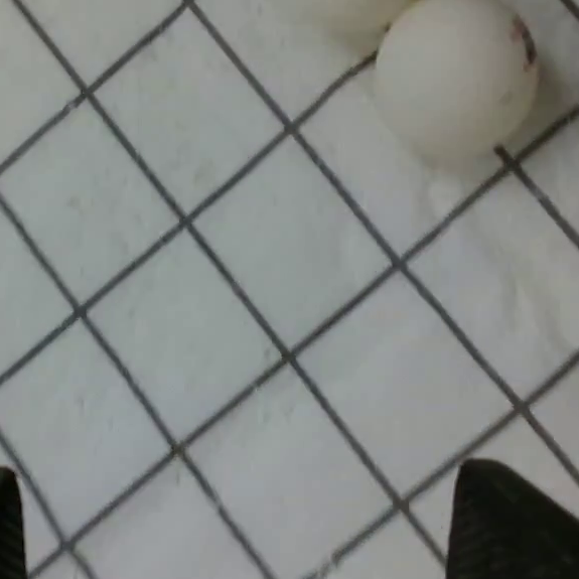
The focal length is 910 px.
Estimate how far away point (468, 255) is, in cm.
26.4
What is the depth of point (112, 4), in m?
0.29
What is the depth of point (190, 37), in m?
0.28
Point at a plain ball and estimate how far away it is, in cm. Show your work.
Pixel: (458, 68)
Edge pixels: (405, 12), (508, 135)
Apparent size = sqrt((508 - 405)^2 + (135 - 12)^2) = 160 px
Actual size: about 4.3 cm
Depth = focal length * actual size / apparent size = 910 * 4.3 / 160 = 24.5 cm
